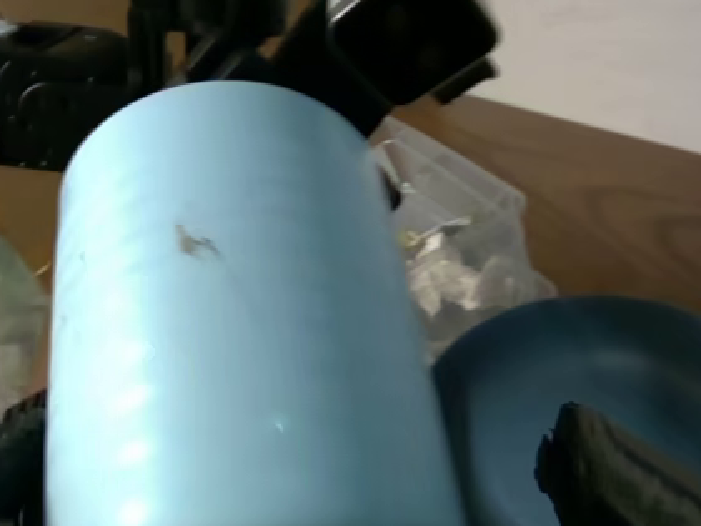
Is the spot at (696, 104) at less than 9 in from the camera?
No.
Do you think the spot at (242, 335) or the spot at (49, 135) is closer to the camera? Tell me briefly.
I'd say the spot at (242, 335).
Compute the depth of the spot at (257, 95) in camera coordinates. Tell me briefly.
Roughly 4.0 in.
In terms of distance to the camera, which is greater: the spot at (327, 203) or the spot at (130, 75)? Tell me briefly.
The spot at (130, 75) is further.
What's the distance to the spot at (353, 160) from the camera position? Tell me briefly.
4.2 in.
